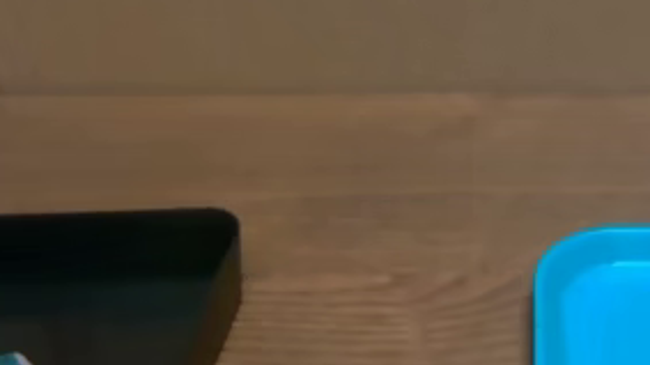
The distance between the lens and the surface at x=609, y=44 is 22.4 in.
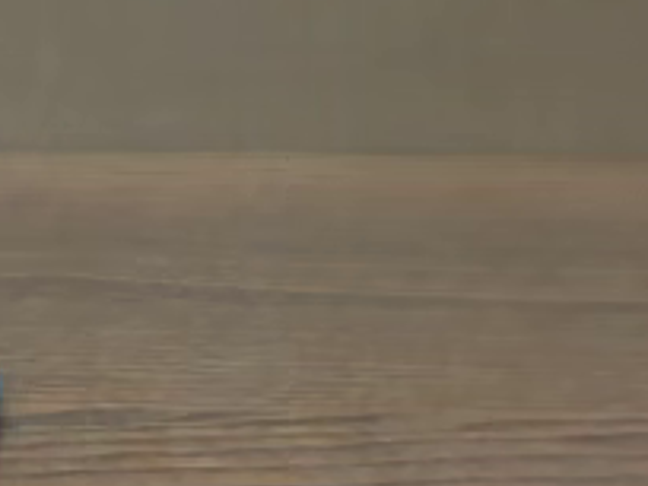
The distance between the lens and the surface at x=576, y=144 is 25.5 in.
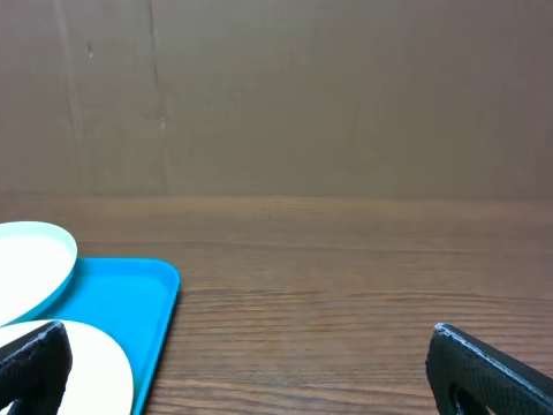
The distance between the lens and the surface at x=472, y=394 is 3.2 in.
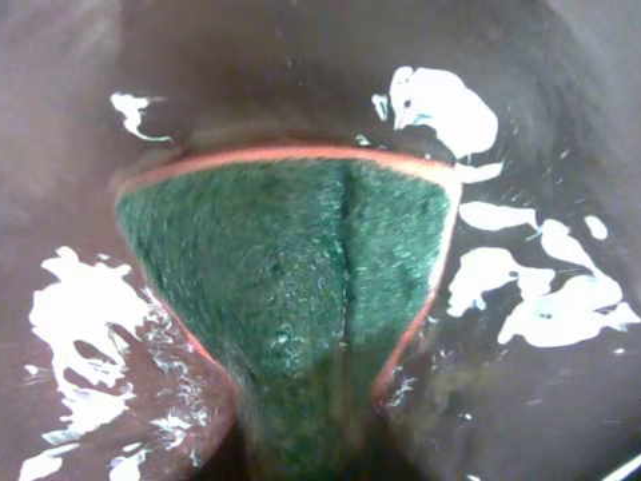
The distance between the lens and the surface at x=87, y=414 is 3.7 in.
